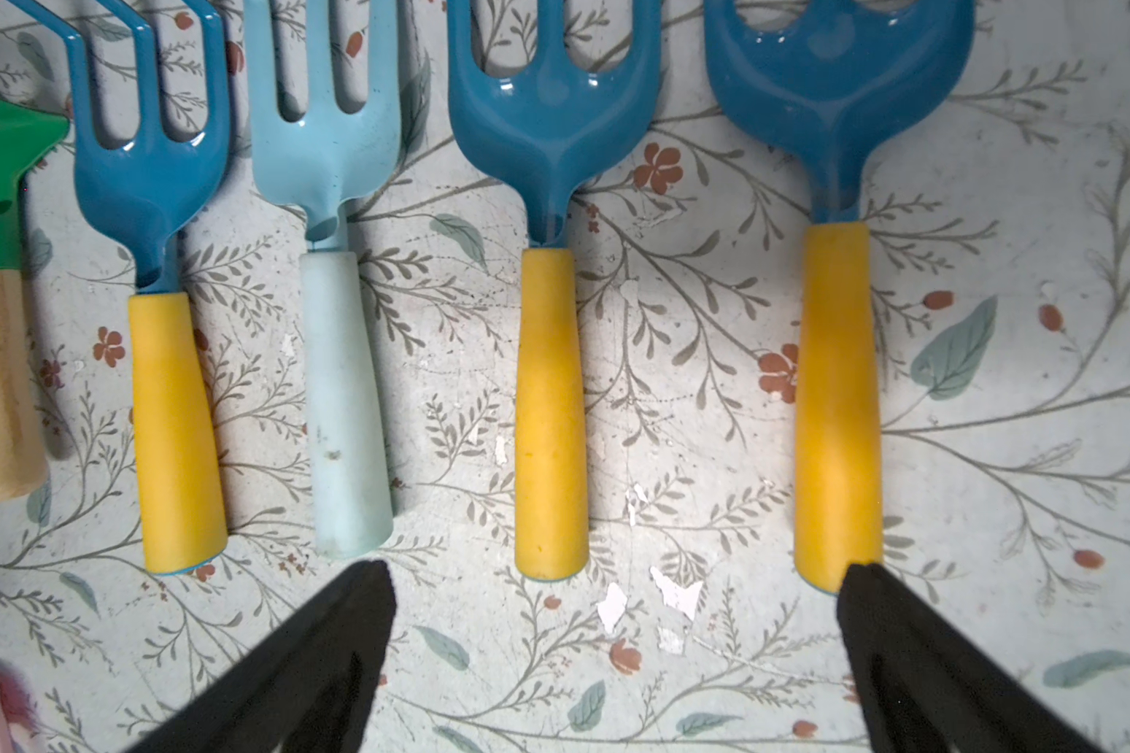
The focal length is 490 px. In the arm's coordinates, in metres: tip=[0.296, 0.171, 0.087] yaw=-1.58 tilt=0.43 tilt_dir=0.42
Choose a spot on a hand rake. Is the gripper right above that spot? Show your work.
Hand rake: at (148, 182)
Spot straight below the gripper: (668, 444)
Offset right in the image ~ -0.208 m
Offset up in the image ~ 0.089 m
Image right, in the arm's axes = (cos(yaw), sin(yaw)) = (cos(-1.58), sin(-1.58)) = (-0.009, -1.000)
Image up, in the arm's axes = (-sin(yaw), cos(yaw)) = (1.000, -0.009)
Move = offset right * image right + offset up * image up = -0.208 * (-0.009, -1.000) + 0.089 * (1.000, -0.009) = (0.091, 0.207) m
Target = tip + move = (0.296, 0.171) + (0.091, 0.207) = (0.387, 0.378) m
Length of the move = sqrt(0.091**2 + 0.207**2) = 0.226 m
Lined up (within 0.02 m)? 0.226 >= 0.02, so no
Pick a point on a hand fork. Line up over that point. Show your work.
Hand fork: at (824, 87)
Spot straight below the gripper: (668, 444)
Offset right in the image ~ 0.046 m
Offset up in the image ~ 0.108 m
Image right, in the arm's axes = (cos(yaw), sin(yaw)) = (cos(-1.58), sin(-1.58)) = (-0.009, -1.000)
Image up, in the arm's axes = (-sin(yaw), cos(yaw)) = (1.000, -0.009)
Move = offset right * image right + offset up * image up = 0.046 * (-0.009, -1.000) + 0.108 * (1.000, -0.009) = (0.108, -0.047) m
Target = tip + move = (0.296, 0.171) + (0.108, -0.047) = (0.404, 0.124) m
Length of the move = sqrt(0.108**2 + (-0.047)**2) = 0.118 m
Lined up already (within 0.02 m)? 0.118 >= 0.02, so no
